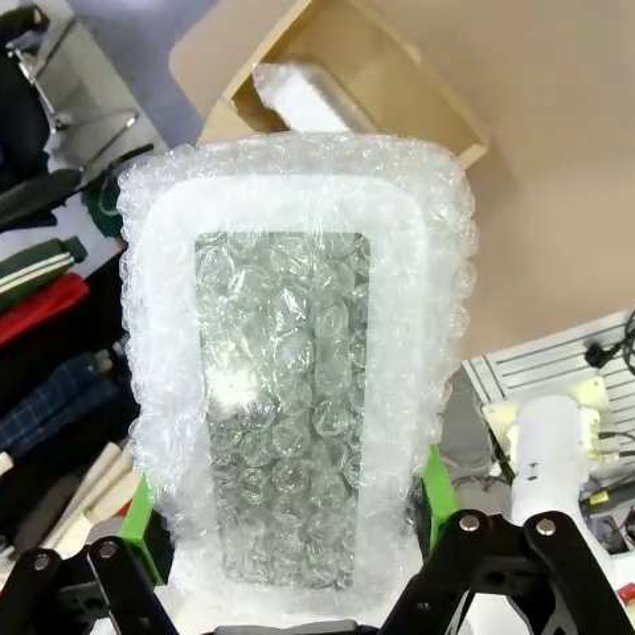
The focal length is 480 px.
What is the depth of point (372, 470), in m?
0.110
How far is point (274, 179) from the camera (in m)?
0.093
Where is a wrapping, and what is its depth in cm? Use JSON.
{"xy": [299, 274], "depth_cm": 9.7}
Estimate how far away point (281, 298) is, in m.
0.099
